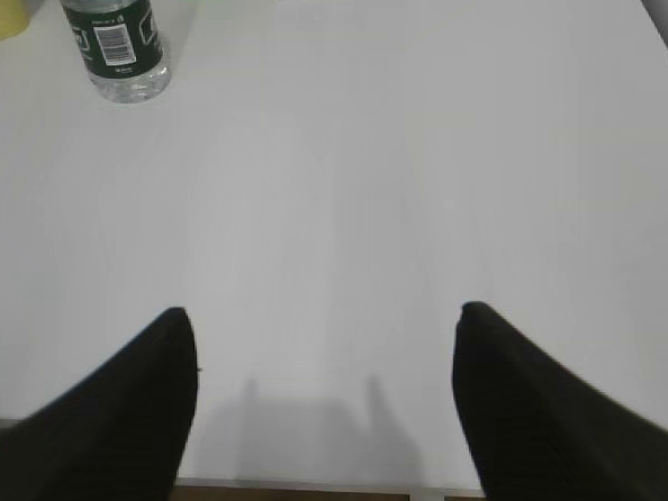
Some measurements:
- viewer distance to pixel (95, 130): 0.38 metres.
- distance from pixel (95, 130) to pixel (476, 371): 0.35 metres.
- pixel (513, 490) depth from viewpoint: 0.09 metres.
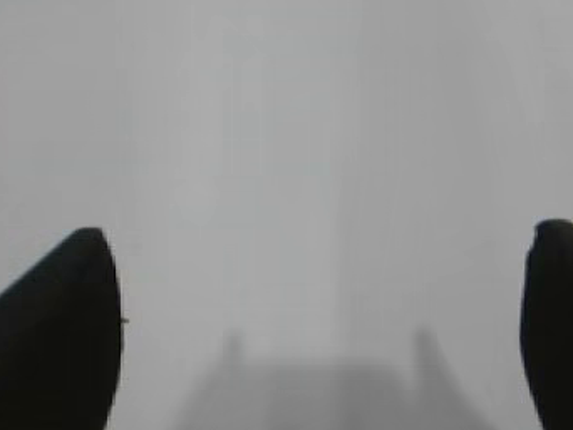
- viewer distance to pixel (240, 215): 0.30 metres.
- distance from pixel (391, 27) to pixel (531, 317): 0.24 metres.
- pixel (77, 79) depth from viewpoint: 0.34 metres.
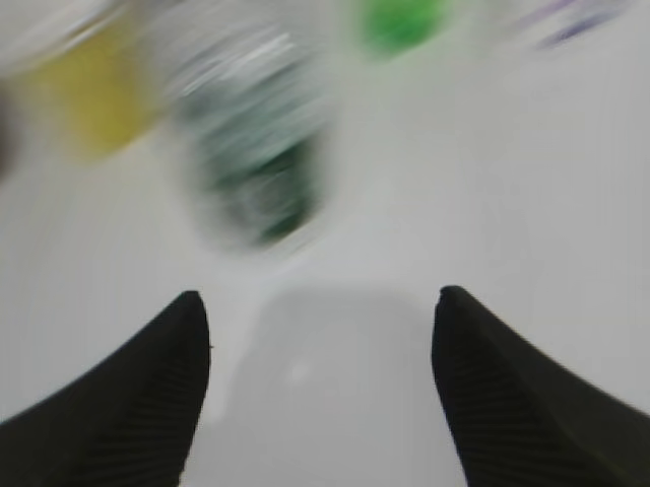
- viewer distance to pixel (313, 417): 0.17 metres.
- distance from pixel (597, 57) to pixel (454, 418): 0.21 metres.
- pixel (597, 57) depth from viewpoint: 0.24 metres.
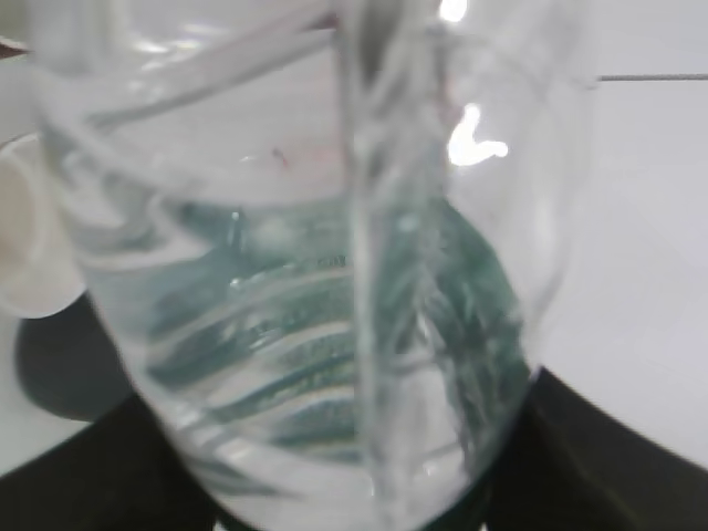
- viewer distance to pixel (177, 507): 0.08 metres.
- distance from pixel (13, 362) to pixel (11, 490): 0.29 metres.
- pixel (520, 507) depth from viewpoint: 0.08 metres.
